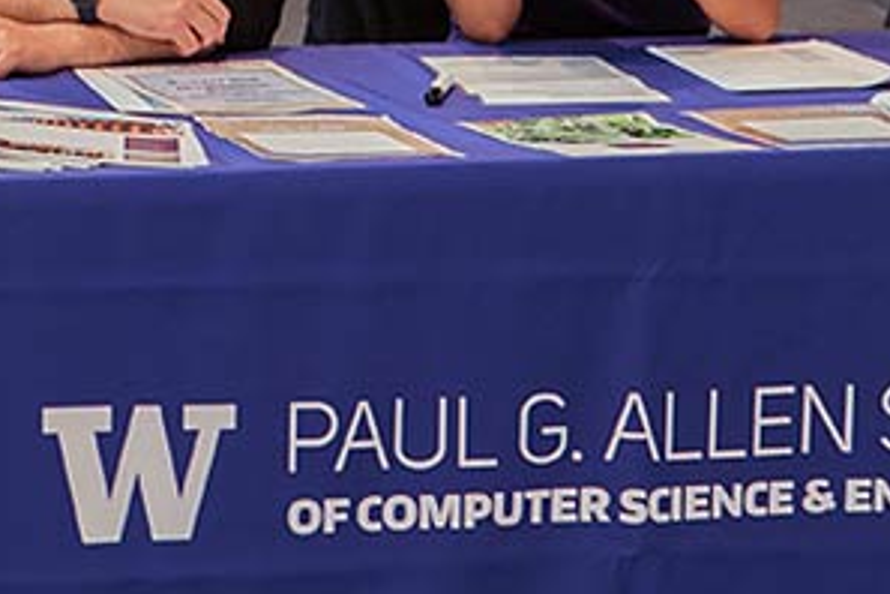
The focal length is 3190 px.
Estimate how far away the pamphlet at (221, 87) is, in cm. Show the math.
Edges: (77, 71), (363, 109)
Real size ≈ 28.4 cm
Size in pixels = √((363 − 77)² + (109 − 71)²) = 289 px
Depth = focal length × real size / size in pixels = 3190 × 28.4 / 289 = 313.5 cm
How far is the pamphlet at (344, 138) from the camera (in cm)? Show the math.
Edges: (198, 117), (458, 155)
Real size ≈ 23.4 cm
Size in pixels = √((458 − 198)² + (155 − 117)²) = 263 px
Depth = focal length × real size / size in pixels = 3190 × 23.4 / 263 = 283.8 cm
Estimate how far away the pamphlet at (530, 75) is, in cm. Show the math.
Edges: (421, 57), (668, 100)
Real size ≈ 25.3 cm
Size in pixels = √((668 − 421)² + (100 − 57)²) = 251 px
Depth = focal length × real size / size in pixels = 3190 × 25.3 / 251 = 321.5 cm
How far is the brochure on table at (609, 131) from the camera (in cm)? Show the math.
Edges: (465, 124), (753, 149)
Real size ≈ 25.9 cm
Size in pixels = √((753 − 465)² + (149 − 124)²) = 289 px
Depth = focal length × real size / size in pixels = 3190 × 25.9 / 289 = 285.9 cm
